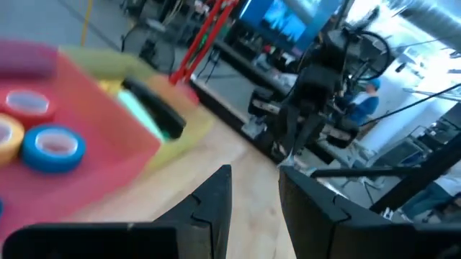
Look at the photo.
<question>Which way should the yellow roll at pixel [11, 129] slide to reach the farther side edge of the photo, left or right?
[A] right
[B] left</question>
<answer>[A]</answer>
<question>Starting from the centre of the picture, which direction leads away from the yellow roll at pixel [11, 129], right or left?
[A] left
[B] right</question>
<answer>[B]</answer>
<question>If a horizontal line sweeps up the photo from its bottom edge, which would it touch first, the red roll at pixel [26, 103] or the blue roll at pixel [53, 144]?
[A] the blue roll
[B] the red roll</question>
<answer>[A]</answer>
